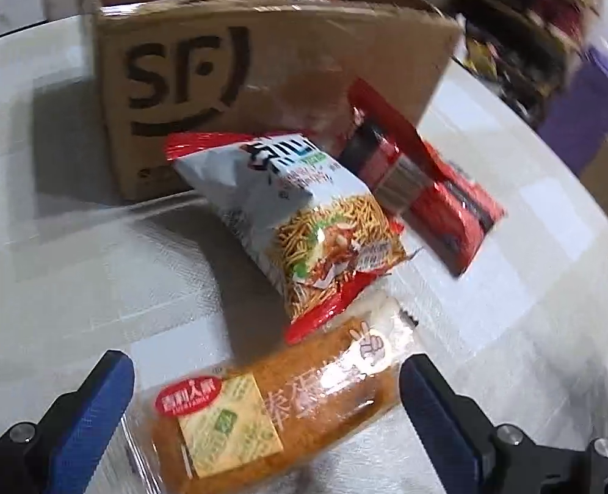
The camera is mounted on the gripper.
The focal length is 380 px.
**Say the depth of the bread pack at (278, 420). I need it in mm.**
113mm.

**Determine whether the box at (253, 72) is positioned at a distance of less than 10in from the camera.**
Yes.

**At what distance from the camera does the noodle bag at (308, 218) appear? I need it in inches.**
5.5in.

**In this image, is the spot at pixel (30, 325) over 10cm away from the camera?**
Yes.

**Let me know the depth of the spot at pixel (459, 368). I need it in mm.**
159mm.

